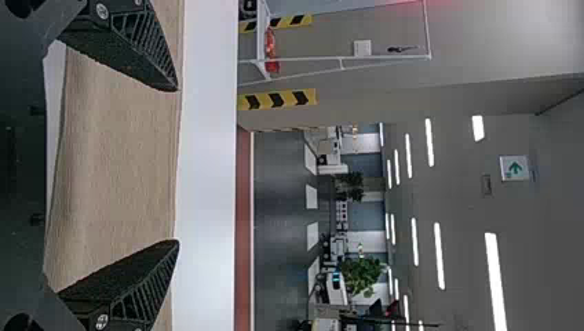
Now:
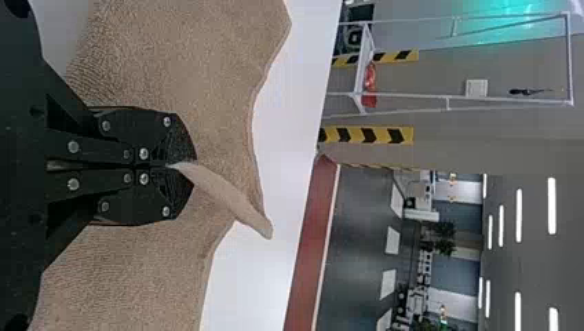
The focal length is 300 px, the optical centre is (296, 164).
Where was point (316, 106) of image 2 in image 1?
[231, 75]
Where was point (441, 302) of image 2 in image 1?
[358, 241]
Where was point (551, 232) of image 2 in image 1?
[431, 165]
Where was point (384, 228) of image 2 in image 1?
[303, 186]
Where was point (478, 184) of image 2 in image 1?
[376, 134]
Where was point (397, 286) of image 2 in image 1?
[320, 236]
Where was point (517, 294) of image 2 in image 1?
[412, 219]
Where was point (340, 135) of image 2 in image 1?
[250, 103]
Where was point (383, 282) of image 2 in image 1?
[308, 235]
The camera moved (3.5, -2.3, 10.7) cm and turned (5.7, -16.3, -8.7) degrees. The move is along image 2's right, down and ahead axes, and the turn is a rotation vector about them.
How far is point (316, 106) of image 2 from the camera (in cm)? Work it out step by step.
Match in image 1: (231, 75)
Lens distortion: small
Without the rotation = (231, 75) rotated by (-5.7, 16.3, 8.7) degrees = (329, 106)
Disparity in x = 329 − 316 = 13 px
Pixels from centre = 329 − 296 = 33 px
Depth = (focal length × move right − pixels from centre × move ahead) / disparity = (300 × 3.5 − 33 × 10.7) / 13 = (1050 − 353.1) / 13 = 696.9 / 13 = 53.6 cm
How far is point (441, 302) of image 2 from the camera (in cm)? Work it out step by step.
Match in image 1: (358, 241)
Lens distortion: small
Without the rotation = (358, 241) rotated by (-5.7, 16.3, 8.7) degrees = (442, 301)
Disparity in x = 442 − 441 = 1 px, too small to triangulate
Depth by eye ≈ 1080.5 cm
